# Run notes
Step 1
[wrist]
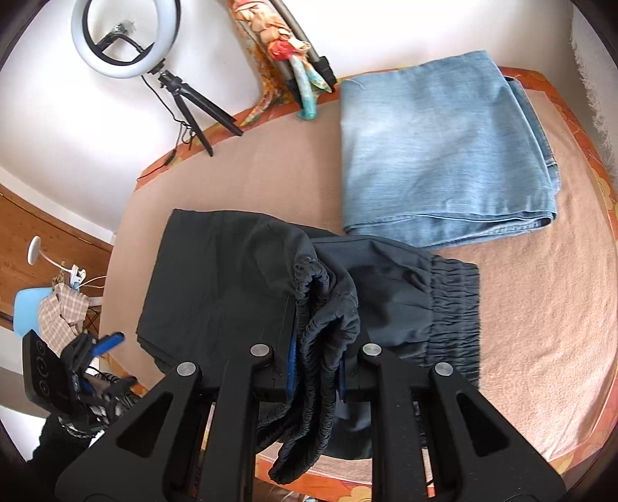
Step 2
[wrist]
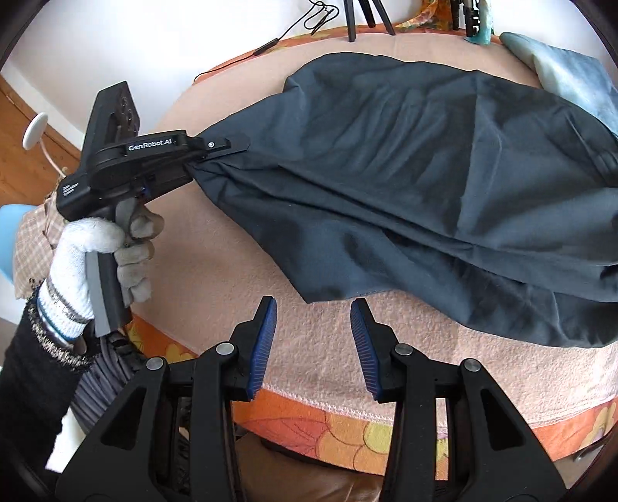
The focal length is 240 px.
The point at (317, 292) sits 0.142 metres from the camera.
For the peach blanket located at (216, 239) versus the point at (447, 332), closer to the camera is the point at (447, 332).
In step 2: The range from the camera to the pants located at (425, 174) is 0.148 metres.
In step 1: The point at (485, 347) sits 0.160 metres from the camera.
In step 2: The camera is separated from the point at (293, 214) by 0.156 metres.
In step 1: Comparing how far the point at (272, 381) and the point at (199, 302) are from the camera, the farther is the point at (199, 302).
